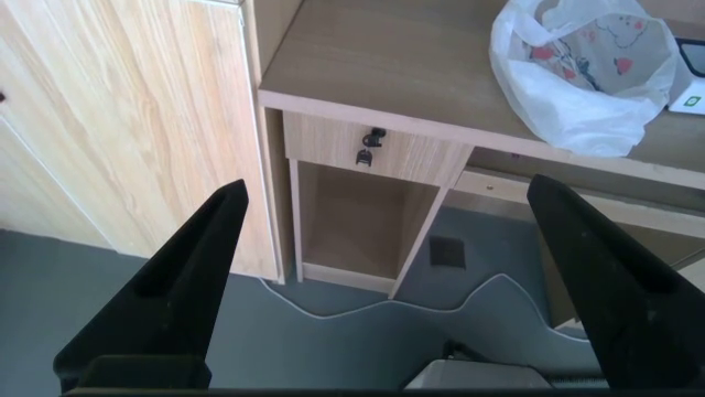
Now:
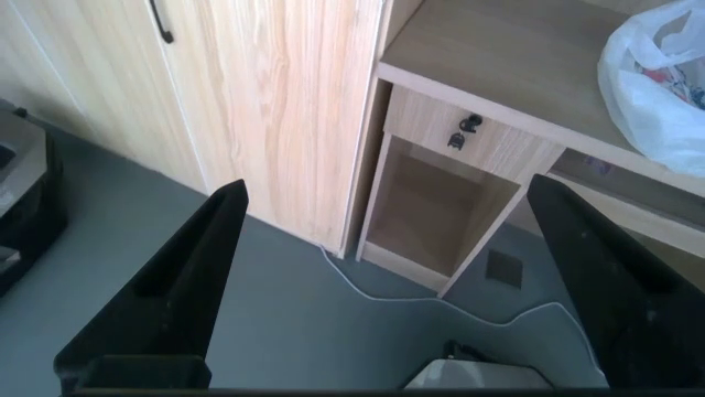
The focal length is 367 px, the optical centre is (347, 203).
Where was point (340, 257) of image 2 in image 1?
[281, 283]
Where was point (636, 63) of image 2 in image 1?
[523, 42]
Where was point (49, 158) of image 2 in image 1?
out of view
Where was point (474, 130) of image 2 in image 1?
[379, 144]
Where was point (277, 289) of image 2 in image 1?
[218, 336]
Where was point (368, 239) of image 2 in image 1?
[305, 260]
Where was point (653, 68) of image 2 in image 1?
[540, 45]
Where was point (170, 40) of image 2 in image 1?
[1, 98]
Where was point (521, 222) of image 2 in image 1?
[450, 202]
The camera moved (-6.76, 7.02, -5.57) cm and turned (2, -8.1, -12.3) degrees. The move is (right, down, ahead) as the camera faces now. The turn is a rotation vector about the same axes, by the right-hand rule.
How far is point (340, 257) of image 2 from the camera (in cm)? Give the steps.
Same point in image 1: (281, 283)
Lens distortion: small
With the camera's turn undone = (281, 283) rotated by (-2, 8.1, 12.3) degrees = (316, 285)
Disparity in y = 285 - 257 = 28 px
Pixels from centre = 285 - 203 = 82 px
Depth = (focal length × move down - pixels from centre × move ahead) / disparity = (367 × 7.02 - 82 × (-5.57)) / 28 = (2576.34 - (-456.74)) / 28 = 3033.08 / 28 = 108.3 cm
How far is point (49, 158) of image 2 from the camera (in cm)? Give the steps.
Same point in image 1: out of view, so can't triangulate
Depth by eye ≈ 94.1 cm
